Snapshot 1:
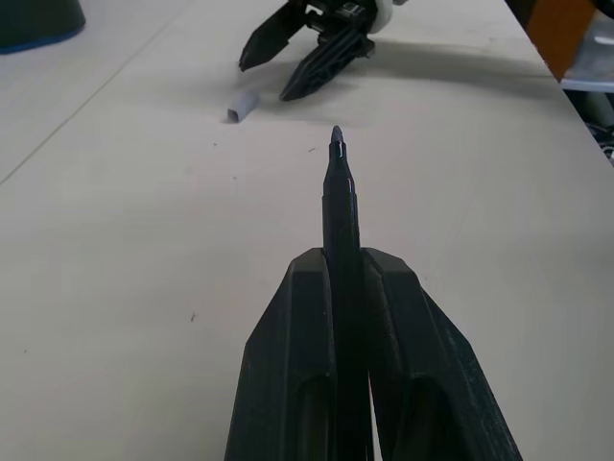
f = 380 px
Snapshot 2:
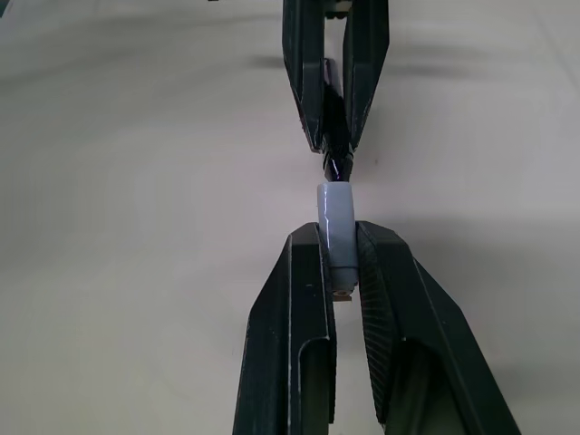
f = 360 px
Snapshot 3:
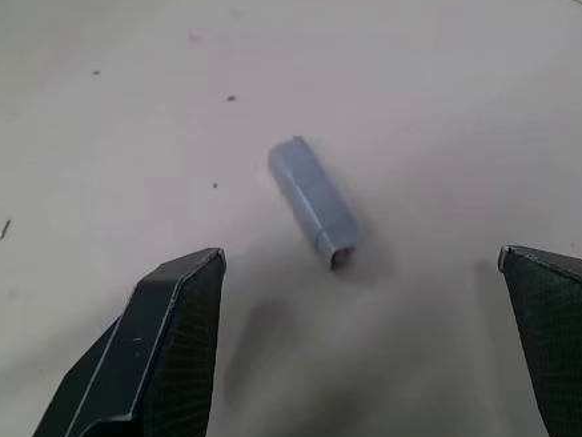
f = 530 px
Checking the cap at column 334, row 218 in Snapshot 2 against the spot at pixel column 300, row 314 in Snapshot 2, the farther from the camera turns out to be the cap at column 334, row 218 in Snapshot 2.
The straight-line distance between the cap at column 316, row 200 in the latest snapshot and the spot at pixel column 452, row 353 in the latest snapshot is 2 in.
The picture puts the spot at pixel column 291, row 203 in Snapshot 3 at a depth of 5 in.
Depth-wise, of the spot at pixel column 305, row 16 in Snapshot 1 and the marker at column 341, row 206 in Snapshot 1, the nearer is the marker at column 341, row 206 in Snapshot 1.
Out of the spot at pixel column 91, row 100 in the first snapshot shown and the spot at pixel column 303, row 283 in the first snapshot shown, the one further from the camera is the spot at pixel column 91, row 100 in the first snapshot shown.
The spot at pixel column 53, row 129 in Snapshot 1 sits 11 in from the camera.
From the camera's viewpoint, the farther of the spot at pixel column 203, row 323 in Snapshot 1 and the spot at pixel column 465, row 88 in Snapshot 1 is the spot at pixel column 465, row 88 in Snapshot 1.
